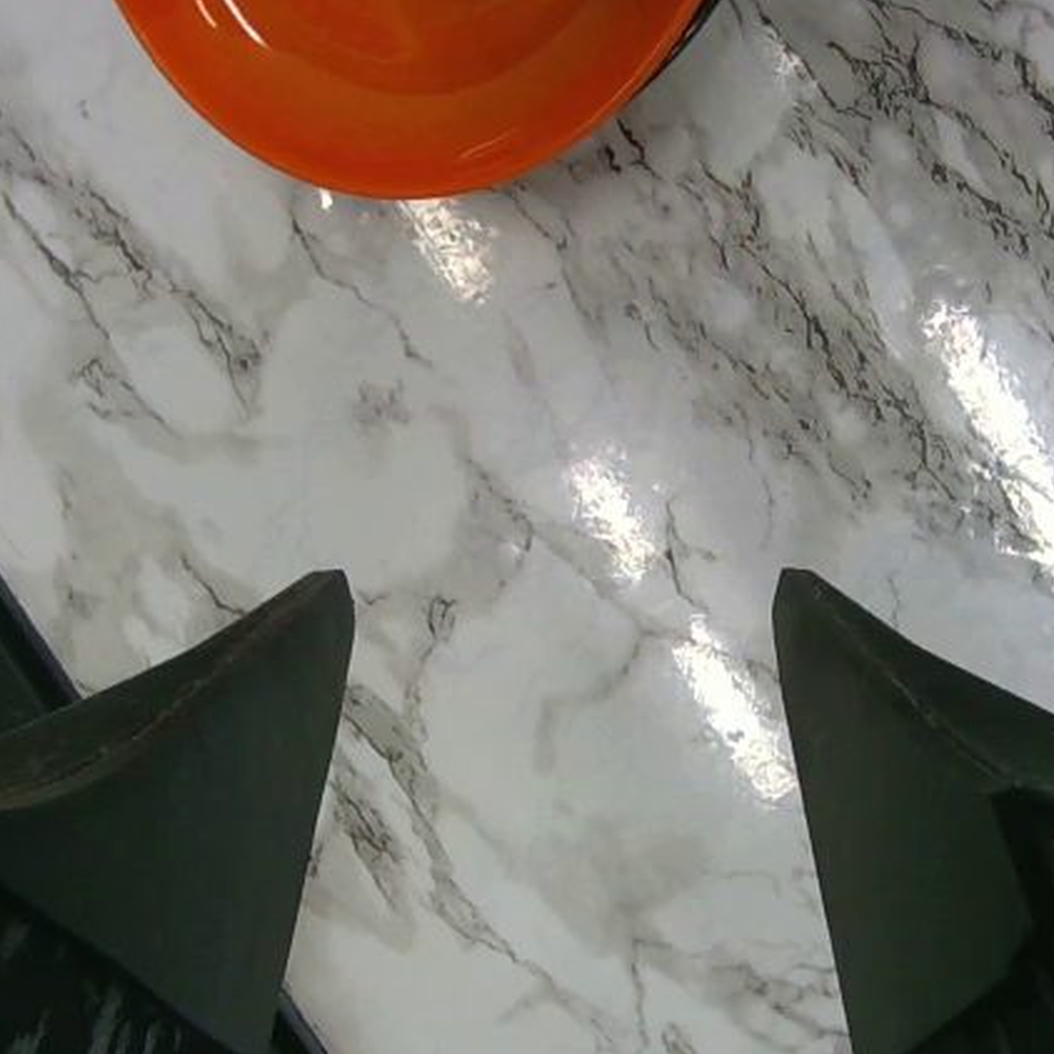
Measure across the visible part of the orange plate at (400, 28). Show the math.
Physical size ~ 12.3 cm
Edge pixels: (133, 28), (683, 28)
Apparent size = 683 - 133 = 550 px
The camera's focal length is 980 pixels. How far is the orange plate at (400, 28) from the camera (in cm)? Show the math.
Depth = focal length * physical size / apparent size = 980 * 12.3 / 550 = 21.9 cm
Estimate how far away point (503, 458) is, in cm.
26.3
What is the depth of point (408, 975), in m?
0.312
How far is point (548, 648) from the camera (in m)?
0.275
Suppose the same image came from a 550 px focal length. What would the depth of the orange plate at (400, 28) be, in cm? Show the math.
Depth = focal length * physical size / apparent size = 550 * 12.3 / 550 = 12.3 cm
